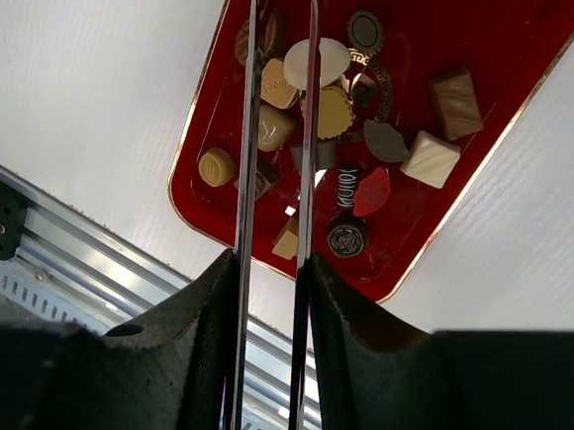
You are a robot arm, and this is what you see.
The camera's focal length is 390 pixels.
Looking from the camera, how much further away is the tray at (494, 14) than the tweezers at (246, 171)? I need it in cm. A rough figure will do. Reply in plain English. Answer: by 6 cm
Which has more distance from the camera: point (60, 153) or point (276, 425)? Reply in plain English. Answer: Point (276, 425) is further.
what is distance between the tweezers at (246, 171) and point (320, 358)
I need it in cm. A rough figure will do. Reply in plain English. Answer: Around 8 cm.
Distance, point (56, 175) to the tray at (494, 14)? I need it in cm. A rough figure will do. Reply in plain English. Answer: It's about 31 cm.
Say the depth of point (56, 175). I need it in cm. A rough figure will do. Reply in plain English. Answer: About 30 cm.
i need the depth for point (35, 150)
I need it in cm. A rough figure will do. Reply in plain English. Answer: 30 cm.
